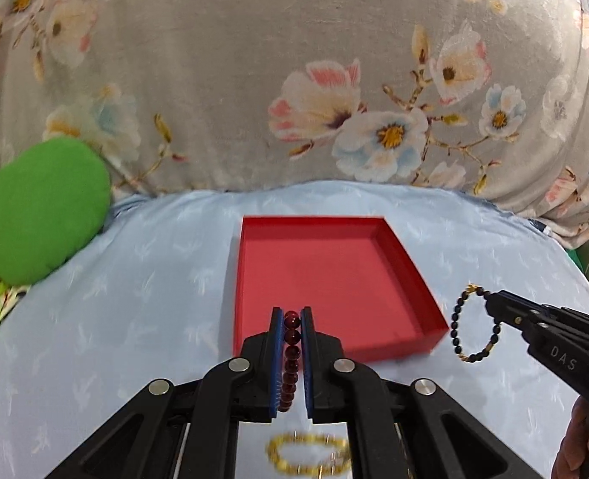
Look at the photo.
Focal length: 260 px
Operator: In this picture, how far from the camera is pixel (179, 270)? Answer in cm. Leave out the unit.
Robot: 36.4
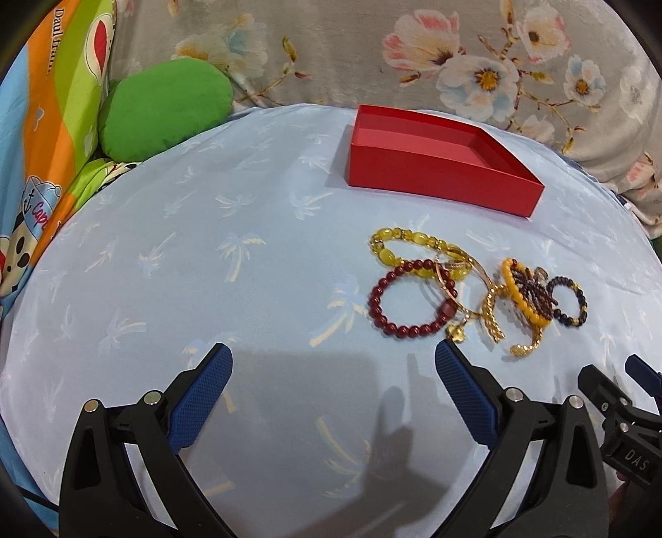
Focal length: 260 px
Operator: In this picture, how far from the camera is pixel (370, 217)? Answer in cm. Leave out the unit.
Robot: 22.9
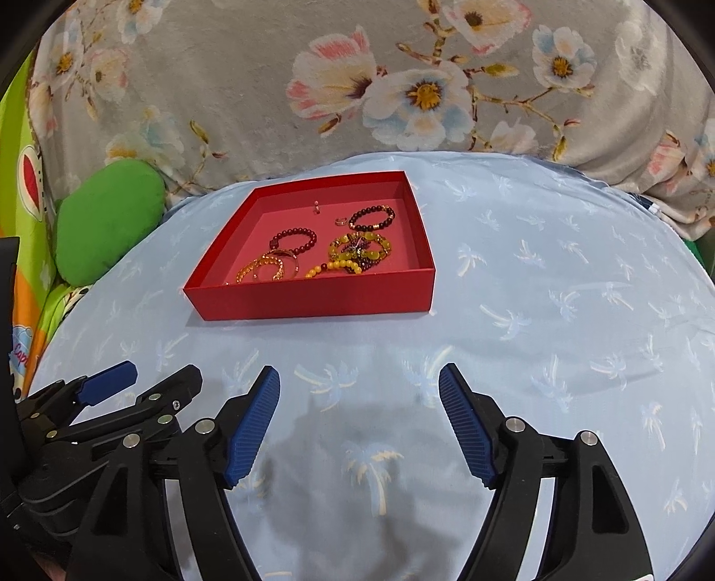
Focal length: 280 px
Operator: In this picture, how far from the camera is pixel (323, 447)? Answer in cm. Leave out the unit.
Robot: 17.4
